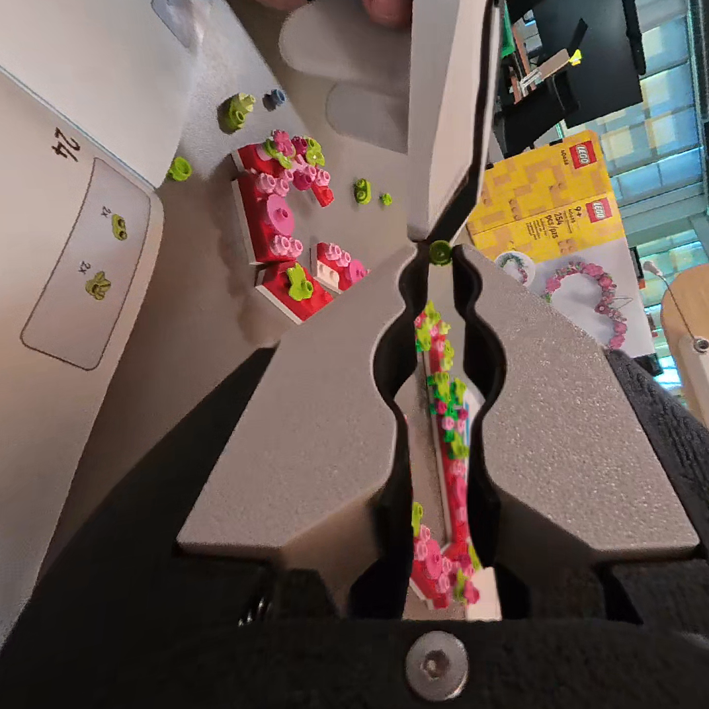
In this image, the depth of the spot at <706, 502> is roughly 2.6 inches.
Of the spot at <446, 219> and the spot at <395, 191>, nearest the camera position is the spot at <446, 219>.
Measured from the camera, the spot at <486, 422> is 3.2 inches away.
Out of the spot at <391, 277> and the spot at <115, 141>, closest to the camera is the spot at <391, 277>.
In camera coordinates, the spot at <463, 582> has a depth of 9.9 inches.
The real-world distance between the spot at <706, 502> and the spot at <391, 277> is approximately 2.9 inches.
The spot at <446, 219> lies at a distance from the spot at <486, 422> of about 3.5 inches.
